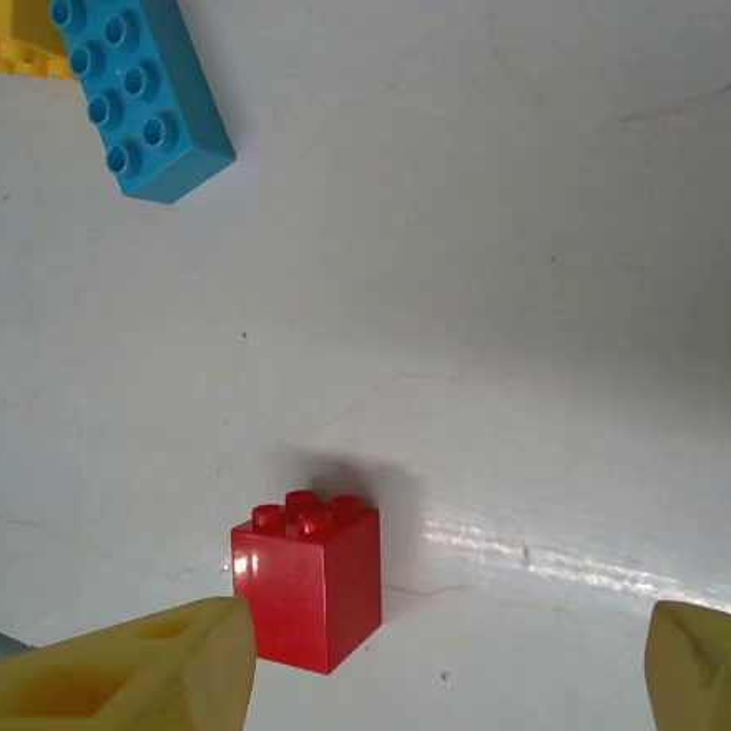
If the box drawn around the blue brick at x=133, y=58 is expanded until it covers the yellow lego at x=10, y=34 too, which vertical edge of the box stays where it was, the right or left one?
Right.
A crop window starts centred on the image; to move it farther from the yellow lego at x=10, y=34, should it slide right or left?
Right.
Which side of the frame should the arm head for if it wants to avoid the blue brick at x=133, y=58: left or right?
Right.
